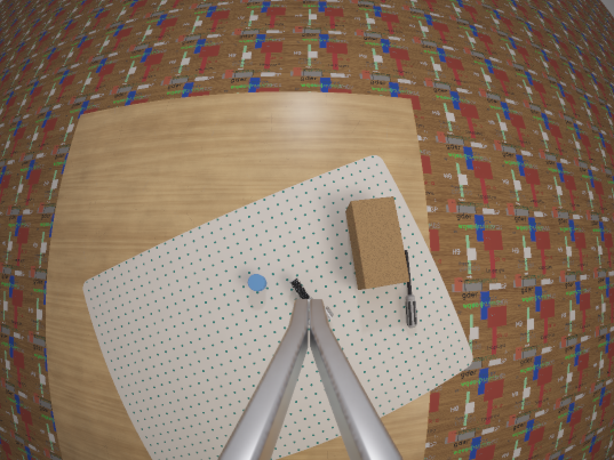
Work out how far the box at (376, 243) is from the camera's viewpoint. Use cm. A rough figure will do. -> 41
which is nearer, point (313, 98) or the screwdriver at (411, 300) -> screwdriver at (411, 300)
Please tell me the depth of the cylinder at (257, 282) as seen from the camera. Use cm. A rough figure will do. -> 42
